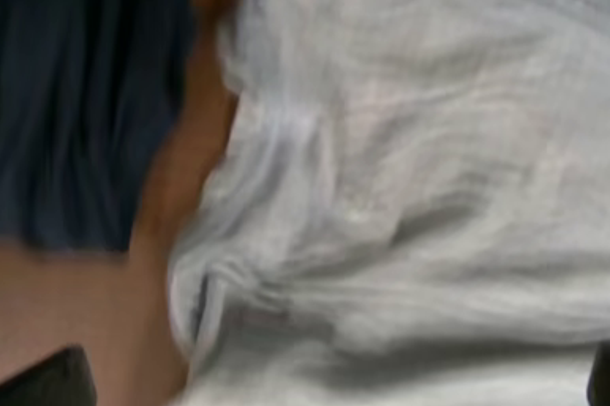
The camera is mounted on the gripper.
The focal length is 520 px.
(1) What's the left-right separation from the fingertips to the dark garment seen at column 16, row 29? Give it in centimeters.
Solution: Left 11.3 centimeters
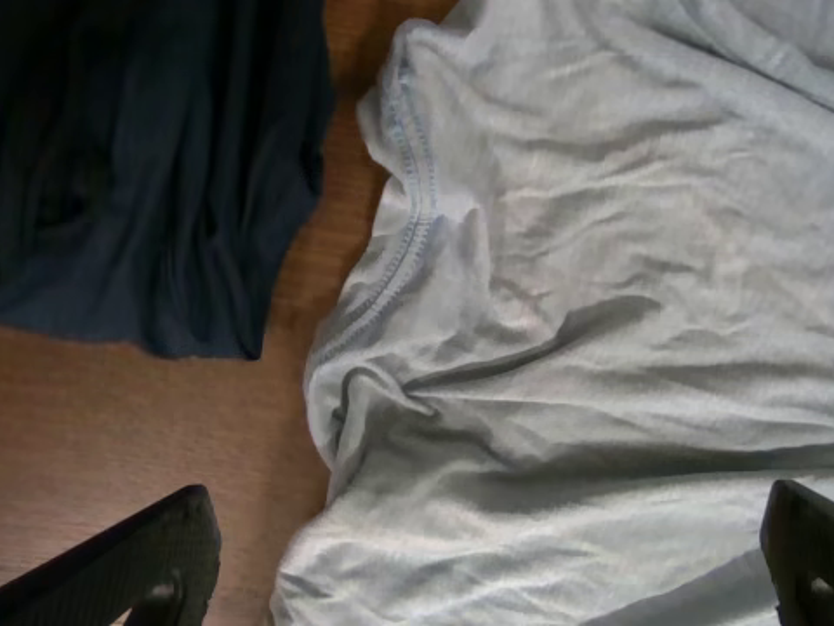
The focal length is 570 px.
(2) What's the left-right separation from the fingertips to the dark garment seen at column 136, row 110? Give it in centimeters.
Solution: Left 11.0 centimeters
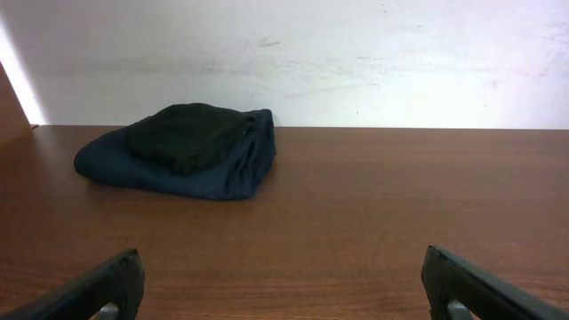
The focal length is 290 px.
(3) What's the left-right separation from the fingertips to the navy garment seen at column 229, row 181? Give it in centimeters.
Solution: Left 7.5 centimeters
